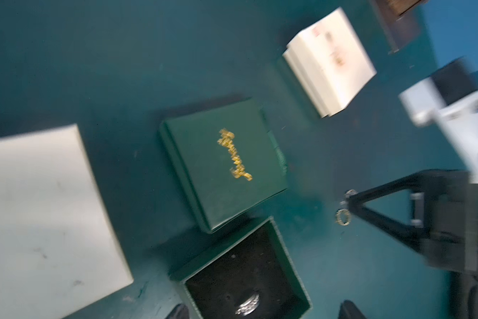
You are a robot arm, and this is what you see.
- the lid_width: 8.6 cm.
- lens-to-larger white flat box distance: 10.9 cm.
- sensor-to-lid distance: 18.2 cm.
